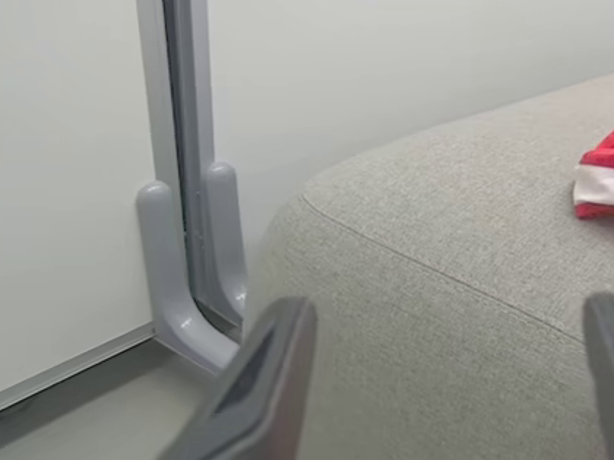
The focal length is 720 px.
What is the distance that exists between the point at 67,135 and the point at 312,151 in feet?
0.98

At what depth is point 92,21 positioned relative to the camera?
673 mm

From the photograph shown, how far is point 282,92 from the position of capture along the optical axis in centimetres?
84.0

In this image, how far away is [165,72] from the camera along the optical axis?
28.99 inches

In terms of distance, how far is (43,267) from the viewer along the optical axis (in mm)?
723

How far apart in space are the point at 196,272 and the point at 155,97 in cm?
21.6

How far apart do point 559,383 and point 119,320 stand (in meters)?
0.55

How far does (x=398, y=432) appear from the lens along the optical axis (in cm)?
44.6

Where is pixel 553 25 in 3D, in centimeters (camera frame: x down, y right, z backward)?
(-34.7, 41.2, -115.2)

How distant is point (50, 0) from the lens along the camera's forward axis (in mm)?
644

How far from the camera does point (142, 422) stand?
0.80 m

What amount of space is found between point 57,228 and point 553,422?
1.701ft

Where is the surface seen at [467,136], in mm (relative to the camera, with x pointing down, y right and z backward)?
(-76, 130, -570)

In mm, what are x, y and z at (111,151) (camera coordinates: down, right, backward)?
(-73, -177, -728)

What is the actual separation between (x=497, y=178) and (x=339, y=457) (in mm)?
228

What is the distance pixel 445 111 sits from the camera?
1049 millimetres

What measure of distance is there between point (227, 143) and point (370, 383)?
1.395 feet

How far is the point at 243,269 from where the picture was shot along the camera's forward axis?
34.48 inches
